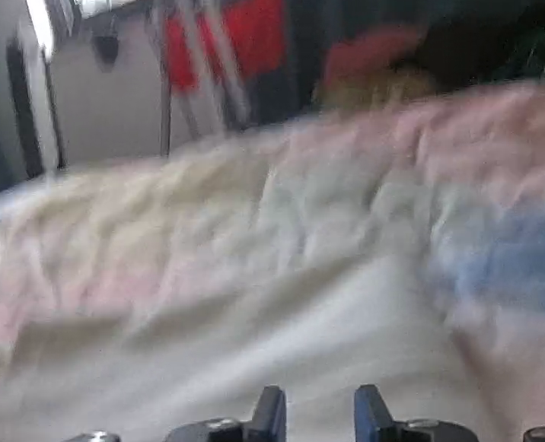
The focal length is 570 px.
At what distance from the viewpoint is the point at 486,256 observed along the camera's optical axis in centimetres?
36.3

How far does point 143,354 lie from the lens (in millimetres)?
296

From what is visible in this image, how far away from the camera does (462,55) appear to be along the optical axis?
48.81 inches

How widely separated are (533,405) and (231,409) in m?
0.14

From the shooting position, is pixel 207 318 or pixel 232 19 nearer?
pixel 207 318

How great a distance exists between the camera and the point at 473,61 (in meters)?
1.22

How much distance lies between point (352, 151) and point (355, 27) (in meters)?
1.08

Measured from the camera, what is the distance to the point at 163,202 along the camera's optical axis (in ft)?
1.99

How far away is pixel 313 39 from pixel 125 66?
63.8 cm

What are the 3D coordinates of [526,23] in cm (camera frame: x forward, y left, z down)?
(123.2, -60.7, -49.9)

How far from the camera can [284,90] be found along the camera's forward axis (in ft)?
5.30

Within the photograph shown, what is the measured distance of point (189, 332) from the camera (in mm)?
300

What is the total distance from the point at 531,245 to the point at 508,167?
0.453ft

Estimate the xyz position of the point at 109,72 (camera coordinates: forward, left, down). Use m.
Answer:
(1.806, 0.545, -0.502)

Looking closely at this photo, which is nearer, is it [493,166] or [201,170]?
[493,166]

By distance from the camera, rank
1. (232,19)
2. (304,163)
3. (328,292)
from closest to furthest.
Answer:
(328,292)
(304,163)
(232,19)

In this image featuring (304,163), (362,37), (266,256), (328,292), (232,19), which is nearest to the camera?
(328,292)

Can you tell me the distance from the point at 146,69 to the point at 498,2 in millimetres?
1100

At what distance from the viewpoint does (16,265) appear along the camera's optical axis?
1.866 ft

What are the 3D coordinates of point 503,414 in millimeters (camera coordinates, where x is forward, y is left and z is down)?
(234, -106, 88)

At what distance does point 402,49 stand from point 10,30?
4.441 feet

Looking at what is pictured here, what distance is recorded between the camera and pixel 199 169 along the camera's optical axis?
637mm

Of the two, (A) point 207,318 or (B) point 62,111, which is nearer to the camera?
(A) point 207,318
